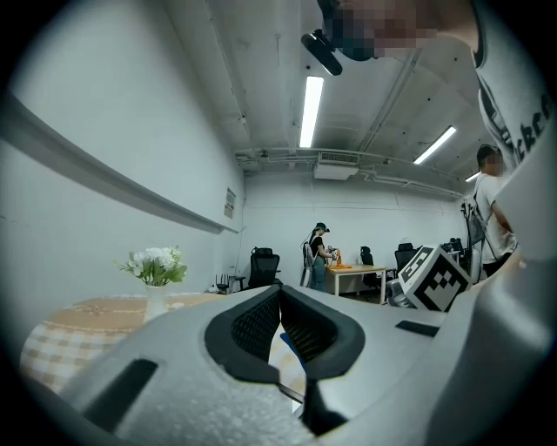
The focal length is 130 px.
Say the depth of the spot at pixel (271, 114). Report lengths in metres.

~1.92 metres

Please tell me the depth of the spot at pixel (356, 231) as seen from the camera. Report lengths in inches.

~117 inches

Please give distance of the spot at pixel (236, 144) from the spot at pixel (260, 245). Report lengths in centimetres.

~228 centimetres

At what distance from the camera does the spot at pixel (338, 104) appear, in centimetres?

~172 centimetres

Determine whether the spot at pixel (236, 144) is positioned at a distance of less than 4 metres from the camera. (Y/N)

Y

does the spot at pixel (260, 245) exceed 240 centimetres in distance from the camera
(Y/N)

Y

